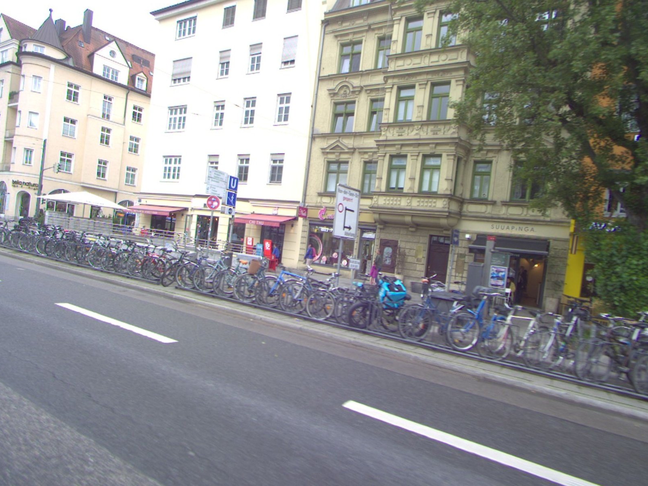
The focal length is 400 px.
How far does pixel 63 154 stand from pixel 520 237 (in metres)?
52.1

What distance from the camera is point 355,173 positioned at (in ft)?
73.5

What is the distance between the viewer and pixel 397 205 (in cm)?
1973

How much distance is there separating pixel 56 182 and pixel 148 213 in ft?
78.1

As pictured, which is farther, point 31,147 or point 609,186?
point 31,147

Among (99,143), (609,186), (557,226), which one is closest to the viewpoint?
(609,186)

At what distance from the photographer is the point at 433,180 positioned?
63.3ft

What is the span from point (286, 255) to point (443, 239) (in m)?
9.22

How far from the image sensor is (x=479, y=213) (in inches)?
744

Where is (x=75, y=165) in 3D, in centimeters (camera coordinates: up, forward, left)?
(856, 4591, 2862)

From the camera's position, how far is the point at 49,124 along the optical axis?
43.6 meters

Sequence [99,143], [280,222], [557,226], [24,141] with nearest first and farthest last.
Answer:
[557,226], [280,222], [24,141], [99,143]

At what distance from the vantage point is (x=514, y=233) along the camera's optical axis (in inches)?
713

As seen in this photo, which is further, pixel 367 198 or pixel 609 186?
pixel 367 198

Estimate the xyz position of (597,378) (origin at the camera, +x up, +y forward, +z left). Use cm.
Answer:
(-195, 603, -411)

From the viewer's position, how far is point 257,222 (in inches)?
926

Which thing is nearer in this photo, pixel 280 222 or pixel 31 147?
pixel 280 222

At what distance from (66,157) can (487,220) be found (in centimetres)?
4626

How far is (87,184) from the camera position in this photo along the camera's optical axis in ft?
152

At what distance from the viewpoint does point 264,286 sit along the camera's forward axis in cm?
974

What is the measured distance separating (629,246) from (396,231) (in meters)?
11.6

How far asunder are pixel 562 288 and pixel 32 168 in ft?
164

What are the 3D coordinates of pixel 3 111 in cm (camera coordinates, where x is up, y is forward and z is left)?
(1471, 4613, 3714)
